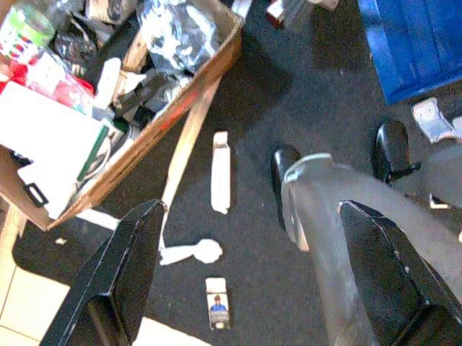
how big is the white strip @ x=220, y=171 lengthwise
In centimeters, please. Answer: ~17.5 cm
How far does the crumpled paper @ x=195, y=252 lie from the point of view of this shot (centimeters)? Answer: ~65.2 cm
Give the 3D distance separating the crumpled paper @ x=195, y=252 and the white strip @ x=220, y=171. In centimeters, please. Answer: ~19.6 cm
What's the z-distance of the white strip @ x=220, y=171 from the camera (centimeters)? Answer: ~61.6 cm
